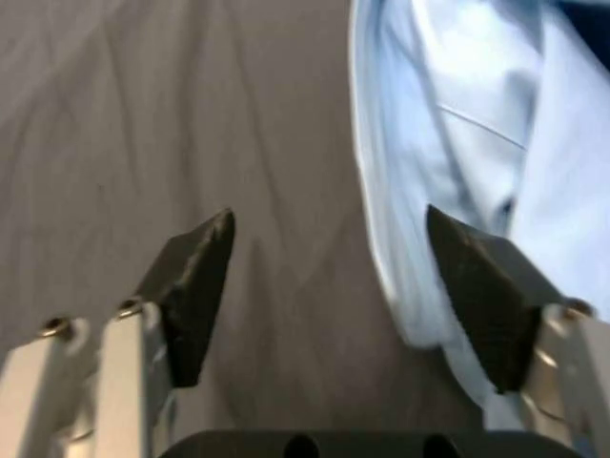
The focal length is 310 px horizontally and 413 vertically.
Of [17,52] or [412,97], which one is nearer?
[412,97]

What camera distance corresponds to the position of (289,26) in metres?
0.192

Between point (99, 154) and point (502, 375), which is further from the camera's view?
point (99, 154)

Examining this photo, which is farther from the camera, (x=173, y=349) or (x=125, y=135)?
(x=125, y=135)

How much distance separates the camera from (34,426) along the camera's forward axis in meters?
0.061

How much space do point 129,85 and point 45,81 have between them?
60 millimetres

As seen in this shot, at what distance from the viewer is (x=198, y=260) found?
9.6 cm

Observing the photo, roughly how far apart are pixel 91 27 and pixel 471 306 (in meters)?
0.269

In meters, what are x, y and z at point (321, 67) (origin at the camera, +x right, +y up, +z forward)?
(0.011, 0.072, 0.184)

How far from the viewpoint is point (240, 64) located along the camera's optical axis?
0.195m

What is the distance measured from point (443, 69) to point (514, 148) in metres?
0.038

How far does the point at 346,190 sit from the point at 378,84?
0.042 metres

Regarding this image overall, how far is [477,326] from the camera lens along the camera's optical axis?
9.6 cm

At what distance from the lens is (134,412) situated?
6.1 cm

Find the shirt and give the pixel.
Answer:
(457, 96)

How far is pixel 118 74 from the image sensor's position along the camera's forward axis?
199mm

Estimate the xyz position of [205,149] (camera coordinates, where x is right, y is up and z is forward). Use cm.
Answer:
(-5.6, 3.5, 17.8)

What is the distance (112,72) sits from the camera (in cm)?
20.0
